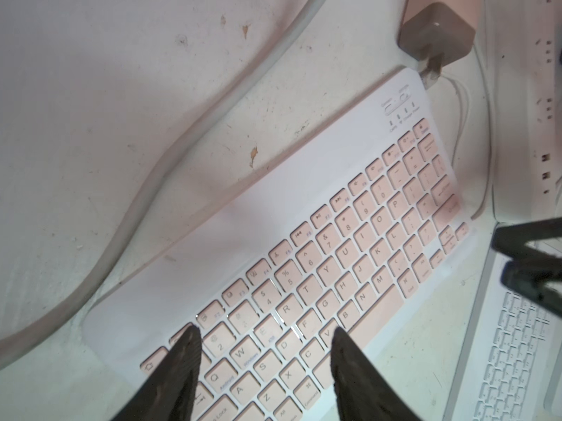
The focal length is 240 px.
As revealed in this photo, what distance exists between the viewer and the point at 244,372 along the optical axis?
13.8 cm

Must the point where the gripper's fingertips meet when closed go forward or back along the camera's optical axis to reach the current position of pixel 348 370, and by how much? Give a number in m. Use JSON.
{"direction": "back", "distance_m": 0.018}

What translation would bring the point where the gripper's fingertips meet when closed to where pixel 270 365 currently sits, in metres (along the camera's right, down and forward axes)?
(0.000, 0.039, 0.049)

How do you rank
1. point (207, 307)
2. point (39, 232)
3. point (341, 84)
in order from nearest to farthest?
point (39, 232)
point (207, 307)
point (341, 84)

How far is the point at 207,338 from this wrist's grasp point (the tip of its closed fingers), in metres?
0.050

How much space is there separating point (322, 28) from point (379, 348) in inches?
8.13

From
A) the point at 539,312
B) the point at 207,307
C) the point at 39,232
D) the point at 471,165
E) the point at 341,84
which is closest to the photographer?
the point at 39,232

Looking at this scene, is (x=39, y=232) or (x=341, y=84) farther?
(x=341, y=84)

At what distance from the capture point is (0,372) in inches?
3.60

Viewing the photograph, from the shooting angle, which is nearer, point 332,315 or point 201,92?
point 201,92

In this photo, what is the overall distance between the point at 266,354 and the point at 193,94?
0.144 metres

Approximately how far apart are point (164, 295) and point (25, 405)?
2.75 inches

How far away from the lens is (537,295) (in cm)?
13.9

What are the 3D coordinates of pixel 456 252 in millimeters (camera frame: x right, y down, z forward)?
(145, 33, 210)

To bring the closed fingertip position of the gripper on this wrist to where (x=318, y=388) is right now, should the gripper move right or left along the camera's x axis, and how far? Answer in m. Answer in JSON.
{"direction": "right", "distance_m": 0.031}

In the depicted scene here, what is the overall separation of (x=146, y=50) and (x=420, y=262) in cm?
21.8

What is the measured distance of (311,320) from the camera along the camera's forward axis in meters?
0.154

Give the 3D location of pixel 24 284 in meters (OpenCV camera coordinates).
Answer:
(-0.111, 0.030, 0.093)

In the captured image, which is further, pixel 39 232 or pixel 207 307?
pixel 207 307

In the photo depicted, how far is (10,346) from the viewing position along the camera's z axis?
9.2 centimetres

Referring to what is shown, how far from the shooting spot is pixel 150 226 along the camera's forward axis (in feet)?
0.367

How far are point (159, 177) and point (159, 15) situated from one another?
72mm

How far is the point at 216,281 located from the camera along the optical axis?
0.128 m

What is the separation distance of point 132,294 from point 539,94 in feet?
1.040

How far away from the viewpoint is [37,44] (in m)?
0.089

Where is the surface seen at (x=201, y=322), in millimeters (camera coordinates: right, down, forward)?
(-44, 57, 126)

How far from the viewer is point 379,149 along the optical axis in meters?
0.167
